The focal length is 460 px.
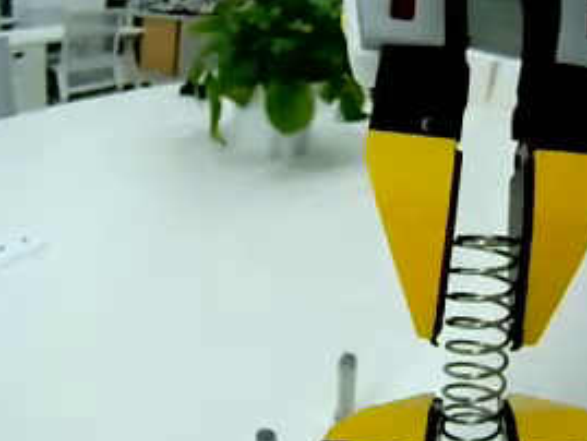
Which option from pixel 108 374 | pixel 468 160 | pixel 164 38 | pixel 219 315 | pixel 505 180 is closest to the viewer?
pixel 108 374

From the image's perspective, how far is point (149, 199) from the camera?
2.016ft

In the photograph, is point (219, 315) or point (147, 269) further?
point (147, 269)

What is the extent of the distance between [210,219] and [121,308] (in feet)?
0.633

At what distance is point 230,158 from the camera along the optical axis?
0.771m

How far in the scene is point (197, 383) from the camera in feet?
1.106

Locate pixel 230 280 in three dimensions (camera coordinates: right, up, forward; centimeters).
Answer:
(-6.5, -5.9, 46.0)

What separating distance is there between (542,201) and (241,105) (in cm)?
69.4

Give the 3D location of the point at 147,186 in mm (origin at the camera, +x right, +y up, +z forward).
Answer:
(-217, 43, 651)

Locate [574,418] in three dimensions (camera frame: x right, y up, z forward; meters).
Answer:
(0.055, -0.044, 0.078)

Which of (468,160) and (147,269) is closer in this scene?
(147,269)

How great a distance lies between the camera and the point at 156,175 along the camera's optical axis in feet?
2.249

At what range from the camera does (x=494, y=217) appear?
61.2 cm

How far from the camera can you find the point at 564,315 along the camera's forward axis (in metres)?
0.401

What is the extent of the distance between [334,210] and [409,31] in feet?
1.683

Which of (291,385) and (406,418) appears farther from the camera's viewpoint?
(291,385)

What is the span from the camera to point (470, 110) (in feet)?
4.131

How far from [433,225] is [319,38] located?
0.599 metres

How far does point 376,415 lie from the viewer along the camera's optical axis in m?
0.094

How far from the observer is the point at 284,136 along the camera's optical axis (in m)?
0.760

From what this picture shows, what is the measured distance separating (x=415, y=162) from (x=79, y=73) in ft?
10.253

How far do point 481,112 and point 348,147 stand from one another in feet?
2.008

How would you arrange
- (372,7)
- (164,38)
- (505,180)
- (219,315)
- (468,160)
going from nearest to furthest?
(372,7) < (219,315) < (505,180) < (468,160) < (164,38)
